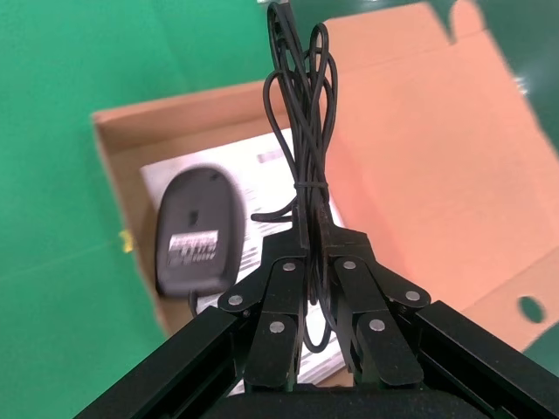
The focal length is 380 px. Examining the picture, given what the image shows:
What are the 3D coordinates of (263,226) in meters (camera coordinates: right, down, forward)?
(-0.013, 0.014, 0.305)

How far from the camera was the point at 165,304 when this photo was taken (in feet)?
0.877

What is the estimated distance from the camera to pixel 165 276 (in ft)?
0.818

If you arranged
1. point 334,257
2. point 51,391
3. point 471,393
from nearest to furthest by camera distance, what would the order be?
point 471,393
point 334,257
point 51,391

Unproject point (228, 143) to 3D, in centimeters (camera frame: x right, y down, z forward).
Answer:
(-4.3, -5.6, 32.3)

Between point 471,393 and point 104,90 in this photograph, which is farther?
point 104,90

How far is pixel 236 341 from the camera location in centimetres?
9.5

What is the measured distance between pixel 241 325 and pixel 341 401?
0.038 m

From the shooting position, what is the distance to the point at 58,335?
9.64 inches

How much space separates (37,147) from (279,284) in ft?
0.832

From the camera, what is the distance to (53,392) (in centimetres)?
23.4

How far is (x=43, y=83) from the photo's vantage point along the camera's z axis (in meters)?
0.295

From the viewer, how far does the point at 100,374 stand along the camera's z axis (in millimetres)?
245

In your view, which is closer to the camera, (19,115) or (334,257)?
(334,257)

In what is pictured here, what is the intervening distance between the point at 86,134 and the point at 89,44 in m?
0.084

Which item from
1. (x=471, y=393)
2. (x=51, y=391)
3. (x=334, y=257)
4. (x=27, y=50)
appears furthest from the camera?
(x=27, y=50)

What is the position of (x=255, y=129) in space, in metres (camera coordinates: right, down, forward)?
(-0.021, -0.070, 0.335)

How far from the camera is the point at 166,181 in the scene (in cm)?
29.4

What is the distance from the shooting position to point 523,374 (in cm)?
7.3

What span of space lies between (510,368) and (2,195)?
0.301m

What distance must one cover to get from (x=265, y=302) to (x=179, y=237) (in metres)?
0.171

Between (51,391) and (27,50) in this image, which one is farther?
(27,50)

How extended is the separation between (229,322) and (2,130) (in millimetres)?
272
